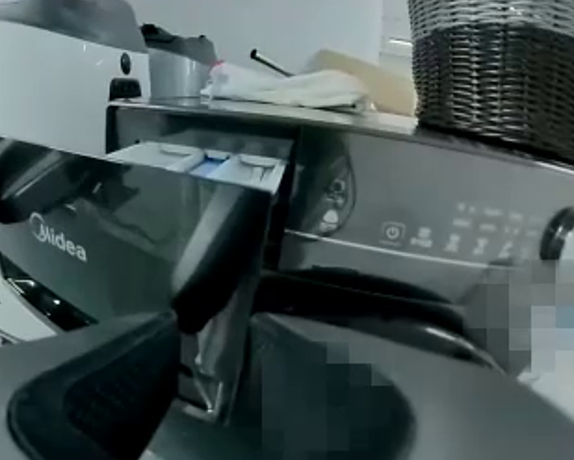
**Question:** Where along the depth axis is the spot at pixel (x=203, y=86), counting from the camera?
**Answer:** 1096 millimeters

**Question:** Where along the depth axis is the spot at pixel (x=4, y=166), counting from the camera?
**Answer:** 99 millimeters

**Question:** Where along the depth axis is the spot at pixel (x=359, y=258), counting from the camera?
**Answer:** 246 millimeters

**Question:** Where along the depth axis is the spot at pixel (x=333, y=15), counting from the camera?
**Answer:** 1329 millimeters

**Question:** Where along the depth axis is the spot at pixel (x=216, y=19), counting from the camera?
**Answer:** 1289 millimeters

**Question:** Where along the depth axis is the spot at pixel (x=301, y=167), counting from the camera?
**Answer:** 224 millimeters

